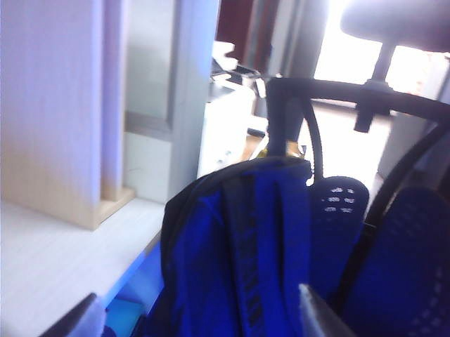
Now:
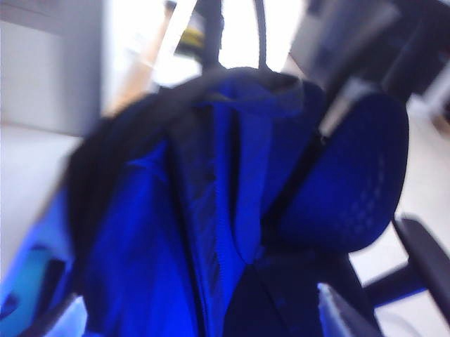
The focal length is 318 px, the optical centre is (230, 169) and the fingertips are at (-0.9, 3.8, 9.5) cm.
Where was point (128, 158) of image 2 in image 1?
[198, 196]
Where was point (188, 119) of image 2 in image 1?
[235, 180]
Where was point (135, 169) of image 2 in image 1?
[201, 205]
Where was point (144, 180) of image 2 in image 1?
[205, 214]
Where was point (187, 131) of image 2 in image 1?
[232, 186]
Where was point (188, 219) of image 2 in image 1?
[231, 246]
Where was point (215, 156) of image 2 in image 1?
[257, 210]
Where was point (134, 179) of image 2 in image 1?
[199, 212]
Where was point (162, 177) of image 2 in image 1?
[218, 218]
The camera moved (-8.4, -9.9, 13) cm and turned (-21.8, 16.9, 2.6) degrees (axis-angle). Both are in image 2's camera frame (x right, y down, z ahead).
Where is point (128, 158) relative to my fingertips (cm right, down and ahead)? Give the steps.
In image 1: (198, 196)
Lens distortion: small
With the camera's turn undone = (198, 196) rotated by (21.8, -16.9, -2.6) degrees = (91, 72)
Disparity in y = 72 − 158 = -86 px
Pixels from centre = 72 − 169 = -97 px
Depth = (focal length × move down − pixels from centre × move ahead) ÷ disparity = (318 × (-9.9) − (-97) × 13) ÷ (-86) = (-3148.2 − (-1261)) ÷ (-86) = -1887.2 ÷ (-86) = 21.9 cm
Right of the camera = (x − centre x) × depth ÷ focal length = (128 − 230) × 21.9 ÷ 318 = -7.0 cm
Down from the camera = (y − centre y) × depth ÷ focal length = (158 − 169) × 21.9 ÷ 318 = -0.8 cm
Offset = (right, down, depth) − fingertips = (-7.0, -0.8, 21.9) − (-0.9, 3.8, 9.5) = (-6.1, -4.6, 12.4) cm
If I closed now, would that point be between the fingertips? no
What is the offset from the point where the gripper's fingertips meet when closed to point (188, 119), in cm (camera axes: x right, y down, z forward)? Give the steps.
In image 1: (235, 180)
Lens distortion: small
With the camera's turn undone = (235, 180) rotated by (21.8, -16.9, -2.6) degrees = (132, 53)
Disparity in y = 53 − 119 = -66 px
Pixels from centre = 53 − 169 = -116 px
Depth = (focal length × move down − pixels from centre × move ahead) ÷ disparity = (318 × (-9.9) − (-116) × 13) ÷ (-66) = (-3148.2 − (-1508)) ÷ (-66) = -1640.2 ÷ (-66) = 24.9 cm
Right of the camera = (x − centre x) × depth ÷ focal length = (188 − 230) × 24.9 ÷ 318 = -3.3 cm
Down from the camera = (y − centre y) × depth ÷ focal length = (119 − 169) × 24.9 ÷ 318 = -3.9 cm
Offset = (right, down, depth) − fingertips = (-3.3, -3.9, 24.9) − (-0.9, 3.8, 9.5) = (-2.4, -7.7, 15.4) cm
If I closed now, would that point be between the fingertips? no
